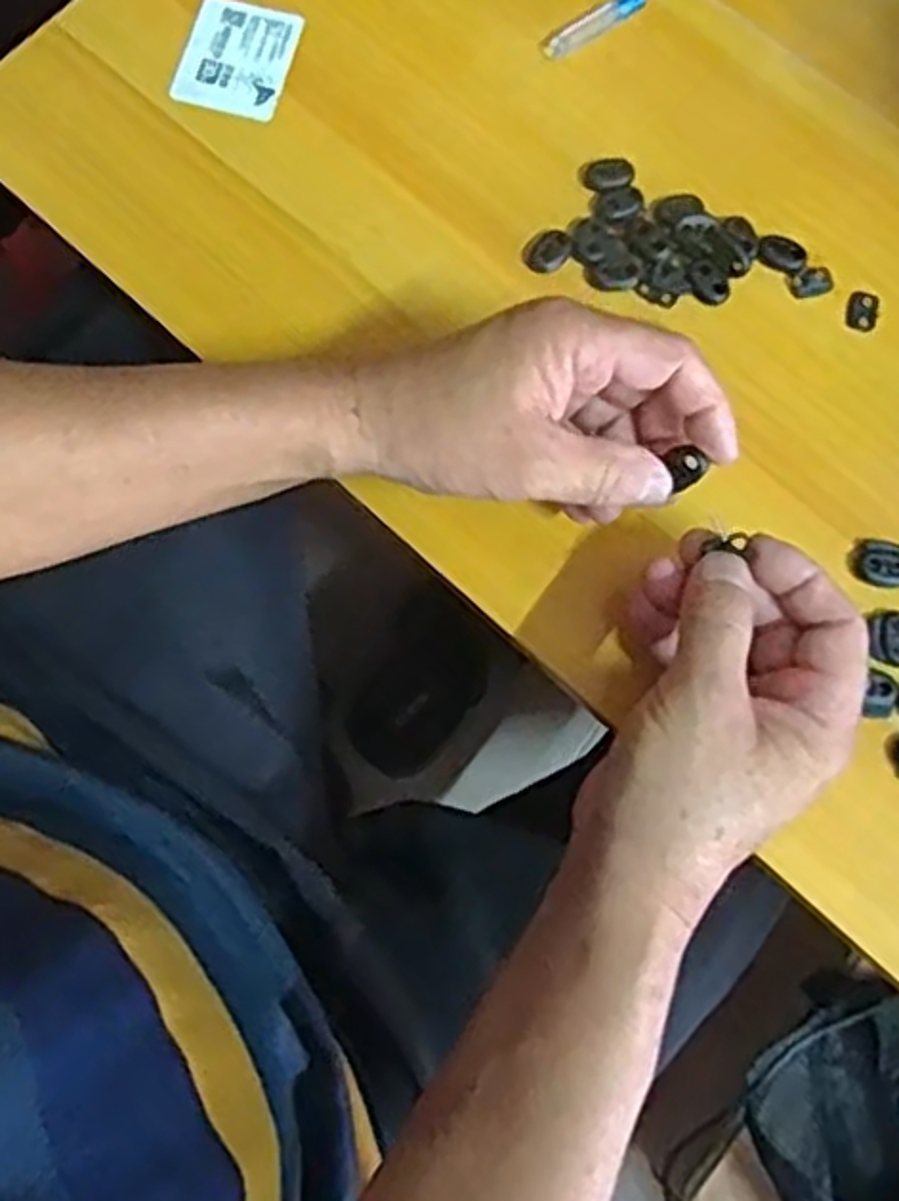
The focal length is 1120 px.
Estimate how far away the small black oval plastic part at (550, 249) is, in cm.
49.5
